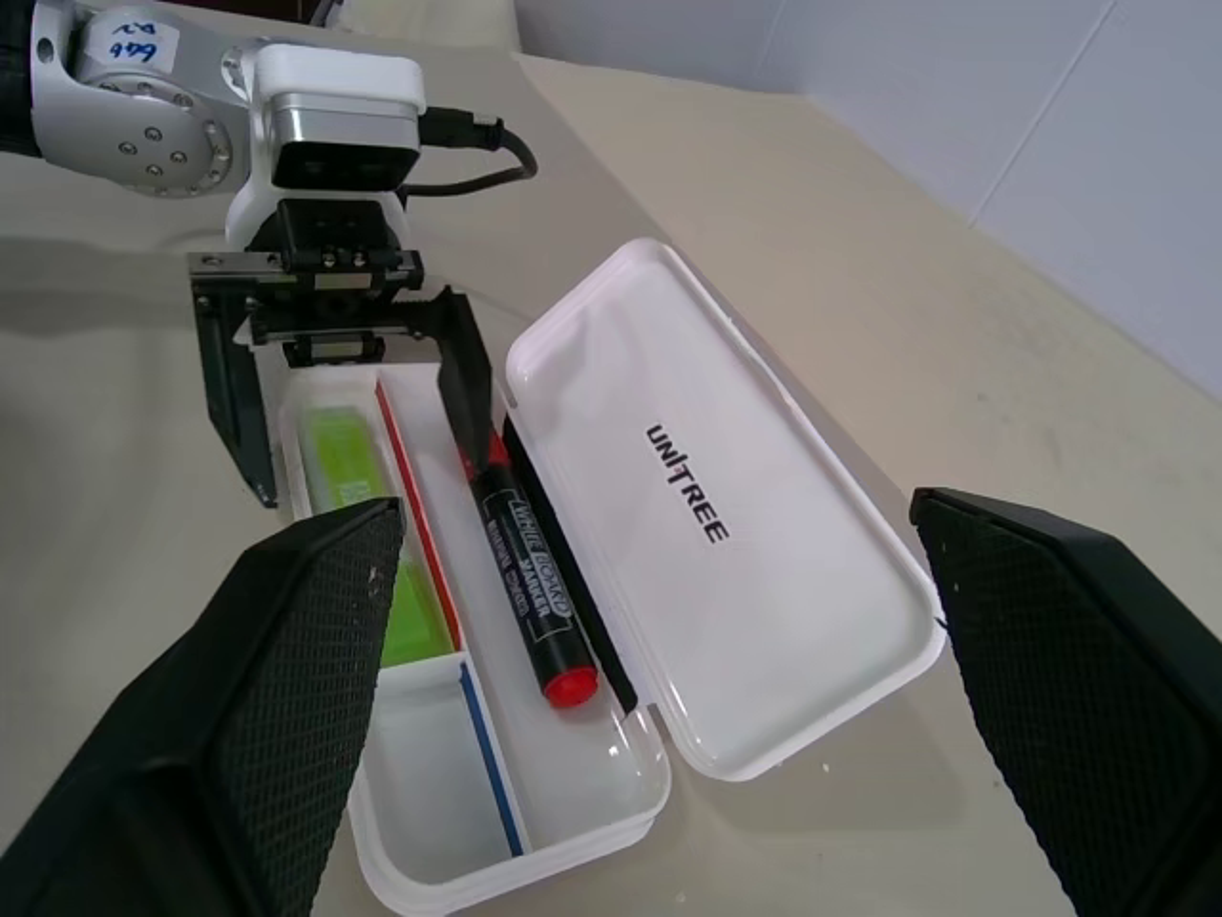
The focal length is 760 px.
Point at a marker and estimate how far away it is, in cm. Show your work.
Pixel: (562, 660)
Opposite edges: (503, 582), (555, 562)
Apparent span = sqrt((555 - 503)^2 + (582 - 562)^2) = 56 px
Actual span ≈ 1.9 cm
Depth = focal length * actual span / apparent span = 760 * 1.9 / 56 = 25.8 cm
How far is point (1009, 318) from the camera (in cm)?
61.9
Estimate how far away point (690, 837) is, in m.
0.230
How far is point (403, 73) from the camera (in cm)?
22.8
